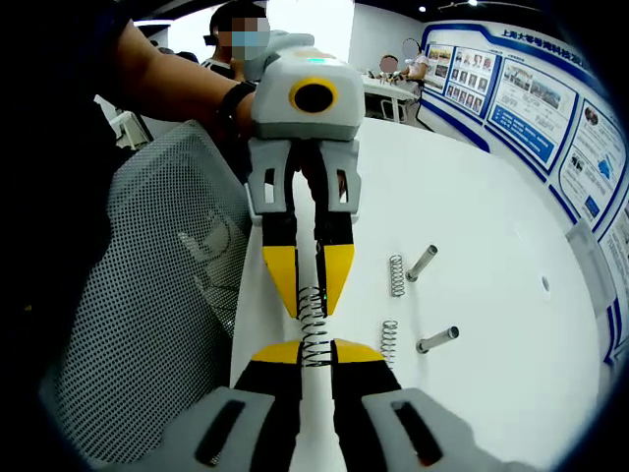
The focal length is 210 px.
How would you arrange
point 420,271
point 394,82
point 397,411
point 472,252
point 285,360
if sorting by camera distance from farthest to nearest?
point 394,82, point 472,252, point 420,271, point 285,360, point 397,411

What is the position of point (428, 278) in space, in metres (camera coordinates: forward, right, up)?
(0.241, 0.143, -0.047)

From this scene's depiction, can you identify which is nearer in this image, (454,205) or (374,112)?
(454,205)

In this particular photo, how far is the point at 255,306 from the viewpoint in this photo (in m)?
0.206

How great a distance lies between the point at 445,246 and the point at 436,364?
0.592ft

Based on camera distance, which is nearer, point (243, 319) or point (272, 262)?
point (272, 262)

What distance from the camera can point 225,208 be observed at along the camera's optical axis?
25.5 centimetres

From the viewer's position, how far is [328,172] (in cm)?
14.2

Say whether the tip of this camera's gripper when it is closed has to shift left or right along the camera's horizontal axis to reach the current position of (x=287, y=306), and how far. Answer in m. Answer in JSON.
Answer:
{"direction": "left", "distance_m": 0.023}

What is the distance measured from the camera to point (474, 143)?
1.981 metres

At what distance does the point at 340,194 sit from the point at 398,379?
184 millimetres

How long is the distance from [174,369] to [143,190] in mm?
171

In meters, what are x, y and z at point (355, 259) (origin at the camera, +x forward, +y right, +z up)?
(0.254, 0.046, -0.020)

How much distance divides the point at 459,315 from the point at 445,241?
12.4 centimetres

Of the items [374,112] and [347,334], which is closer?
[347,334]

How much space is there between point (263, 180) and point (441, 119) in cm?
378.0

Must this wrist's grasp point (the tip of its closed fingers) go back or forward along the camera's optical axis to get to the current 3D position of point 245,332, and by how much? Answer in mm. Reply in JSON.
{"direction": "forward", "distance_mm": 61}

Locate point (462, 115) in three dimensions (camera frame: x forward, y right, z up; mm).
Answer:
(2060, 2110, 1867)

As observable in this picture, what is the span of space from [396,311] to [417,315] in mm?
27

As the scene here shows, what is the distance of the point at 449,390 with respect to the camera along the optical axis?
0.489 ft

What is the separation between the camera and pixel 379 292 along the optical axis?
226mm

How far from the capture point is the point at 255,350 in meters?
0.177

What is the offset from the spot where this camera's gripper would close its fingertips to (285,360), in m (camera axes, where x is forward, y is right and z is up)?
(-0.045, -0.019, 0.010)

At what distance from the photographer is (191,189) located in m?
0.203

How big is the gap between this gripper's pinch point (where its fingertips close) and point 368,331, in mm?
91

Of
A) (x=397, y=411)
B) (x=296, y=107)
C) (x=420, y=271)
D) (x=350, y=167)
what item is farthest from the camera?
(x=420, y=271)

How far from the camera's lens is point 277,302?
212mm
